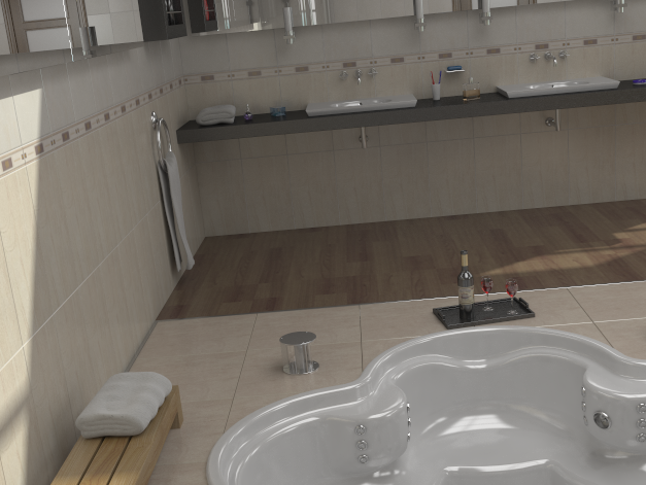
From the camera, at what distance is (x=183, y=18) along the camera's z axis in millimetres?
5287

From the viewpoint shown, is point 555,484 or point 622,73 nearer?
point 555,484

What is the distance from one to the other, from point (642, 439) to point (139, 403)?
181 centimetres

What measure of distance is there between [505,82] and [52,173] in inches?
136

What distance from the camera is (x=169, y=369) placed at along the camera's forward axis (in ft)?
12.6

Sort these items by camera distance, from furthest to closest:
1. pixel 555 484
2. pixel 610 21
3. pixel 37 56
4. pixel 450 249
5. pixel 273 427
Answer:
pixel 610 21
pixel 450 249
pixel 555 484
pixel 273 427
pixel 37 56

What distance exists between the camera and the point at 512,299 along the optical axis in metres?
4.07

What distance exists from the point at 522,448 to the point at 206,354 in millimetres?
1394

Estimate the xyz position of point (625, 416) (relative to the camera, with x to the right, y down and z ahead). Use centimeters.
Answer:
(111, 64, 331)

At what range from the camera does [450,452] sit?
3.72 meters

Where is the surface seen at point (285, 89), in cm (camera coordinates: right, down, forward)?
(-24, -98, 587)

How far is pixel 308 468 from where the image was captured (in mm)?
3389

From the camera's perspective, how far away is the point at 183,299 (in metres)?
4.80

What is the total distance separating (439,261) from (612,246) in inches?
37.3

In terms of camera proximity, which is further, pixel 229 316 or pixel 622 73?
pixel 622 73

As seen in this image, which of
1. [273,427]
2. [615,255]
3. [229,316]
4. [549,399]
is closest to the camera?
[273,427]

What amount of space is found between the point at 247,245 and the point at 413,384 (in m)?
2.26

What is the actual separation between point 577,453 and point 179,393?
1.59 meters

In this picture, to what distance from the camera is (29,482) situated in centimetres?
272

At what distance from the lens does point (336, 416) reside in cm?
336

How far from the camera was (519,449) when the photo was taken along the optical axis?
369 centimetres

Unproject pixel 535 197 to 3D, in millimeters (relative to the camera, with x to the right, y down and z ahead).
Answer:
(1396, -297, 6005)
